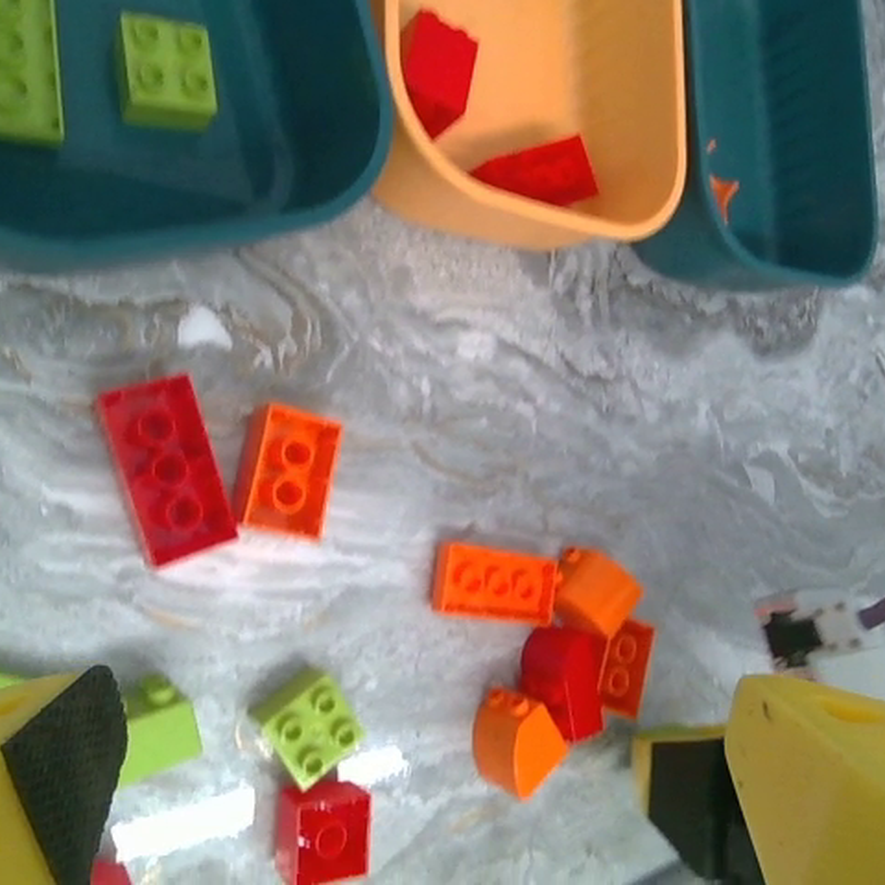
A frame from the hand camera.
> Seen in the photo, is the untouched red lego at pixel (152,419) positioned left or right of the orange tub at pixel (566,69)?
left
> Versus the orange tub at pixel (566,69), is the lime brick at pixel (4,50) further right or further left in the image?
left
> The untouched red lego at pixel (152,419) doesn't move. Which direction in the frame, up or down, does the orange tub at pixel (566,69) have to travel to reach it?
down
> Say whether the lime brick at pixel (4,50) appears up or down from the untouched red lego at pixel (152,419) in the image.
up
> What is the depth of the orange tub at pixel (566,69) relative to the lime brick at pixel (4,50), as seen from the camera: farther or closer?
farther
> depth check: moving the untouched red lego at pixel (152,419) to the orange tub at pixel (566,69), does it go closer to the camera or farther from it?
farther
